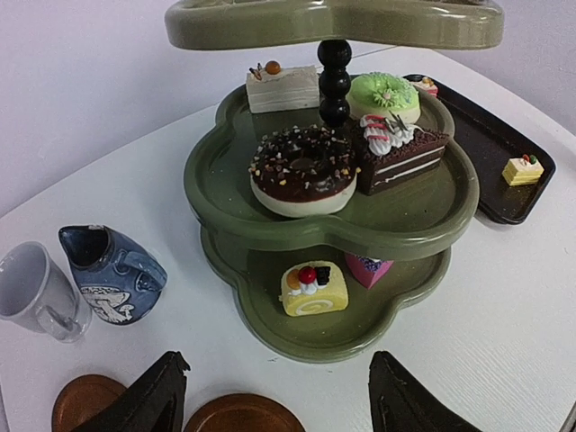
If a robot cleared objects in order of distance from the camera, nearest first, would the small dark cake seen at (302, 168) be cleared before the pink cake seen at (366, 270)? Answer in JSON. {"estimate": "yes"}
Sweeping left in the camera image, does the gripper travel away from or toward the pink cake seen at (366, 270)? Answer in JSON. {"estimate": "away from"}
